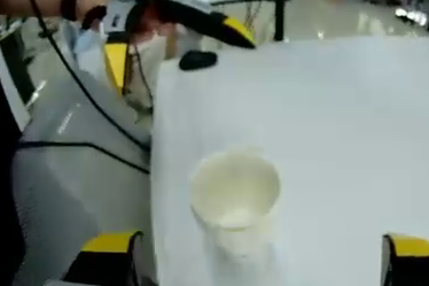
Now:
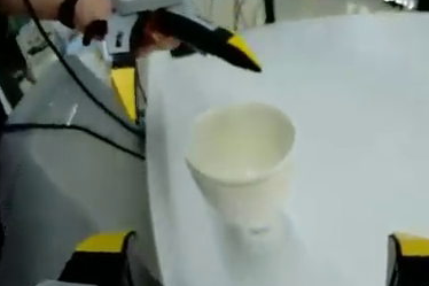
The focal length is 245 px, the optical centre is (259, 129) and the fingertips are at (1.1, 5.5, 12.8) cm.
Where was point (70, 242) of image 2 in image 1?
[78, 244]
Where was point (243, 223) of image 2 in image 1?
[231, 248]
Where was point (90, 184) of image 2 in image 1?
[99, 197]
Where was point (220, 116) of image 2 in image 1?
[219, 162]
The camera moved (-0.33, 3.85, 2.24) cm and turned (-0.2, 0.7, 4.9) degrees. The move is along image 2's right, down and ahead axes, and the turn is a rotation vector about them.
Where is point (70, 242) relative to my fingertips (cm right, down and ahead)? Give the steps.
Match in image 1: (78, 244)
Lens distortion: too large to triangulate
Estimated depth ≈ 15.7 cm
Right of the camera ≈ -17.6 cm
Down from the camera ≈ 10.5 cm
Offset = (right, down, depth) - fingertips = (-17.6, 10.5, 15.7) - (1.1, 5.5, 12.8) = (-18.7, 5.0, 2.9) cm
Is that point where the fingertips would close? no
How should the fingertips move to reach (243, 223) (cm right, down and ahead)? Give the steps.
Match in image 1: (231, 248)
Lens distortion: too large to triangulate
Estimated depth ≈ 16.5 cm
Right of the camera ≈ -1.1 cm
Down from the camera ≈ 6.7 cm
Offset = (right, down, depth) - fingertips = (-1.1, 6.7, 16.5) - (1.1, 5.5, 12.8) = (-2.2, 1.2, 3.7) cm
Is that point where the fingertips would close? no
